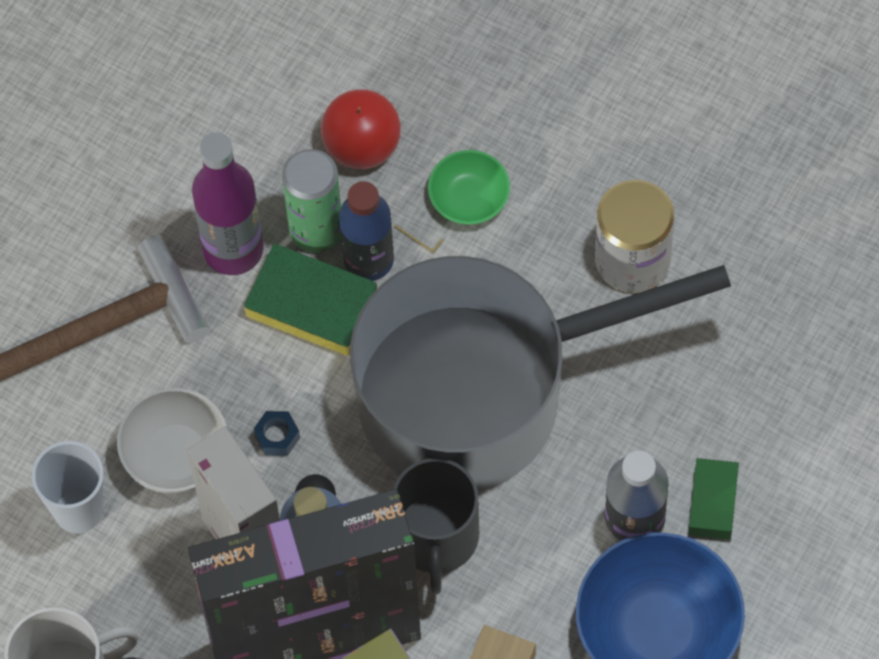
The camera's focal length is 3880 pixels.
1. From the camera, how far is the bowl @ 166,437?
~3.73 metres
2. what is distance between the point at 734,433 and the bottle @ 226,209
~0.53 metres
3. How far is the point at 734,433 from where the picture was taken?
~3.73 metres
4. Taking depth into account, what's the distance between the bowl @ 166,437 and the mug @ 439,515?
~0.28 metres
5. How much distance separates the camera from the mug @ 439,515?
~3.70 metres
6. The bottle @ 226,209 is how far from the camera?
~3.67 metres
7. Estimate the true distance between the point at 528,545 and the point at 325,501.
~0.23 metres
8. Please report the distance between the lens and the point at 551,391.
~3.63 metres
